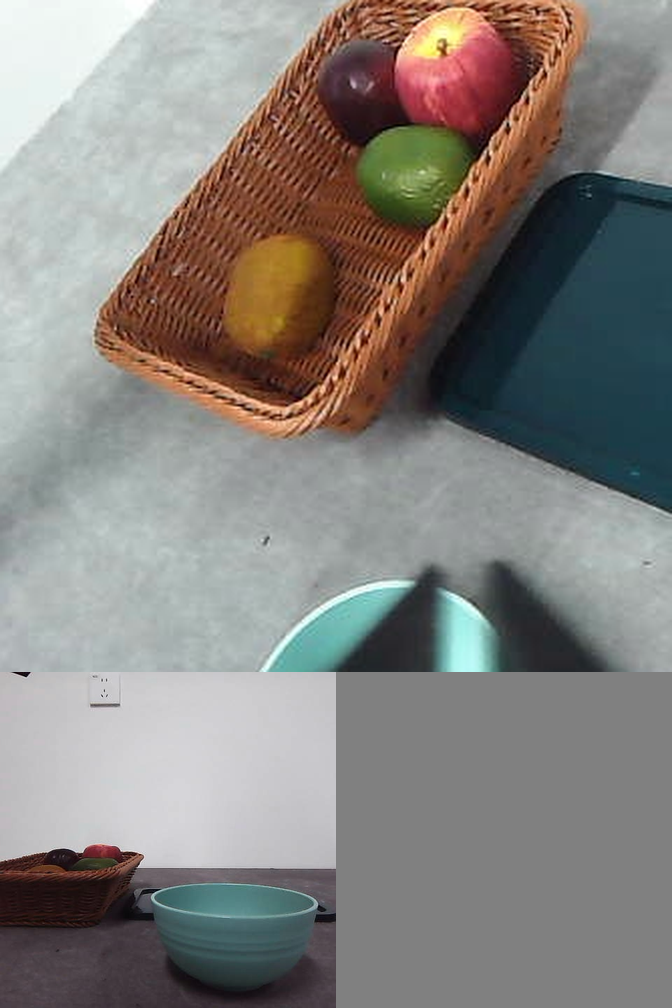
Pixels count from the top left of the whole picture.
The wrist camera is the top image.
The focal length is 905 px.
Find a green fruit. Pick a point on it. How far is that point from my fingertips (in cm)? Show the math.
Where the fingertips would meet: pixel (470, 594), depth ≈ 12.3 cm
Green fruit: pixel (417, 169), depth ≈ 47.9 cm
Forward = object depth - fingertip depth = 47.9 - 12.3 = 35.6 cm
Right of the fingertips ≈ -2.5 cm
Down from the fingertips ≈ -13.9 cm
Straight-line distance = √(forward² + right² + down²) = √(35.6² + (-2.5)² + (-13.9)²) = 38.3 cm
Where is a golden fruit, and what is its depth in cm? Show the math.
Location: (280, 294)
Edge pixels: (268, 359), (293, 234)
Size in pixels = √((293 - 268)² + (359 - 234)²) = 127 px
True size ≈ 7.0 cm
Distance = focal length × true size / size in pixels = 905 × 7.0 / 127 = 49.9 cm
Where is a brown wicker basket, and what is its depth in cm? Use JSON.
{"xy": [208, 327], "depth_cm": 54.8}
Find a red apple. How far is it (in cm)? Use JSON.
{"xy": [458, 70], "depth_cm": 48.4}
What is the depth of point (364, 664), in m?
0.09
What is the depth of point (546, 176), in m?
0.52
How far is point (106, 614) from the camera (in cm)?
48.1
